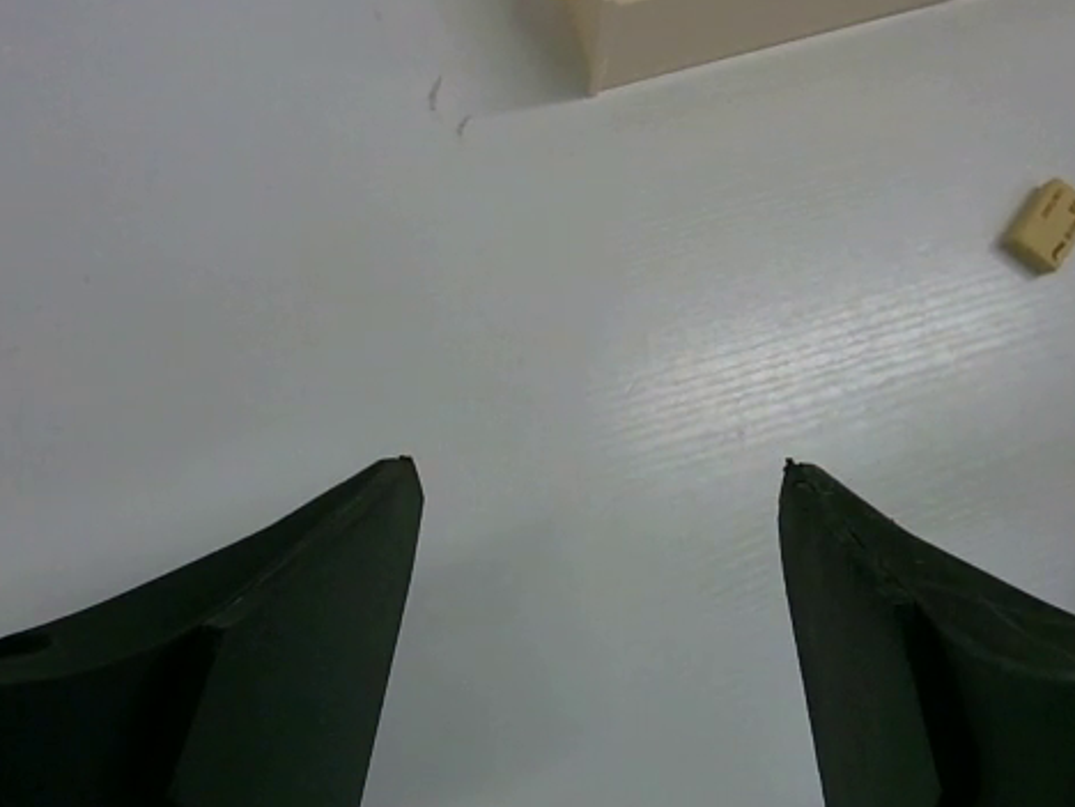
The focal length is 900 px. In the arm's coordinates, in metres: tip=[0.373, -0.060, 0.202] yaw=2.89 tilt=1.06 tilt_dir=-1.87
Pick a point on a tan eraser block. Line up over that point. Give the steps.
Tan eraser block: at (1043, 235)
Spot straight below the gripper: (563, 513)
Offset right in the picture ≈ 0.191 m
Offset up in the picture ≈ 0.108 m
Picture right, in the arm's axes = (cos(yaw), sin(yaw)) = (cos(2.89), sin(2.89)) = (-0.969, 0.249)
Picture up, in the arm's axes = (-sin(yaw), cos(yaw)) = (-0.249, -0.969)
Move = offset right * picture right + offset up * picture up = 0.191 * (-0.969, 0.249) + 0.108 * (-0.249, -0.969) = (-0.212, -0.057) m
Goal = tip + move = (0.373, -0.060) + (-0.212, -0.057) = (0.161, -0.117) m
Distance to move = sqrt((-0.212)^2 + (-0.057)^2) = 0.220 m
Lined up already (within 0.02 m)? 0.220 >= 0.02, so no
